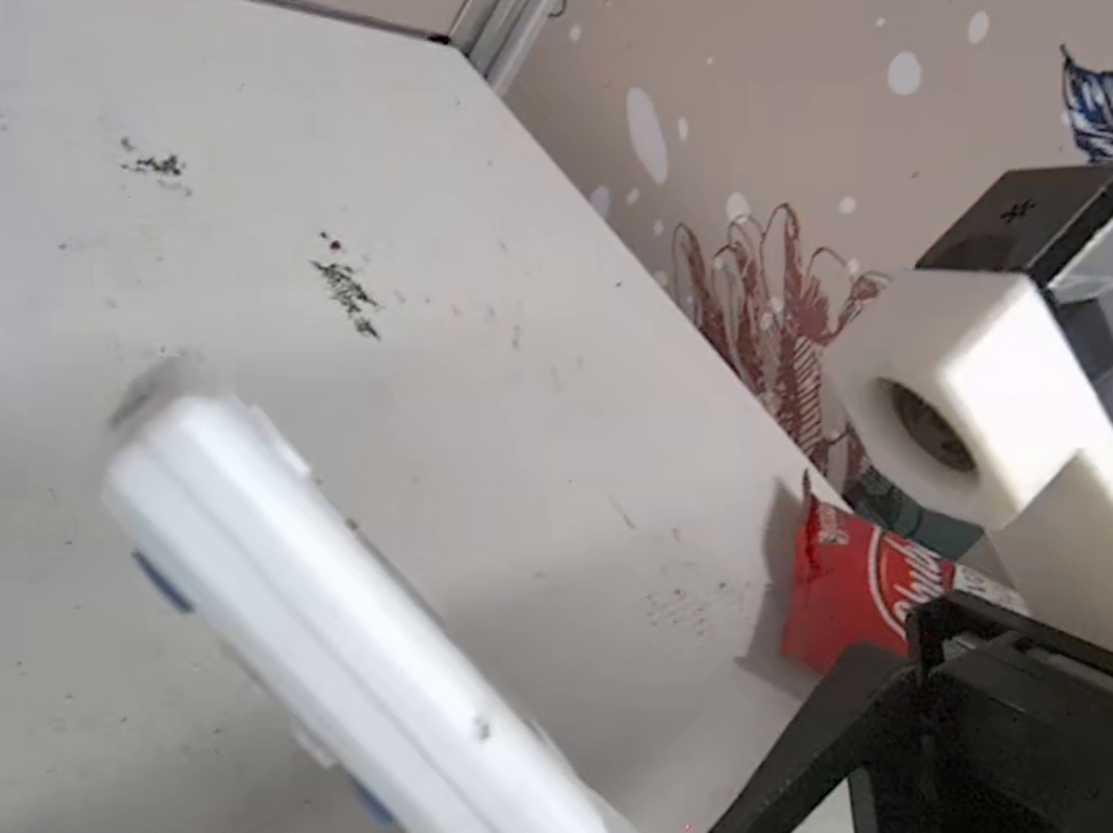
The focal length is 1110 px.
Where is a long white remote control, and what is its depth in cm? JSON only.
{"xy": [221, 505], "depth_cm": 10.5}
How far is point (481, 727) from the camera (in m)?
0.12
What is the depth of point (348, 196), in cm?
56.9
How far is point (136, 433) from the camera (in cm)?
10.3
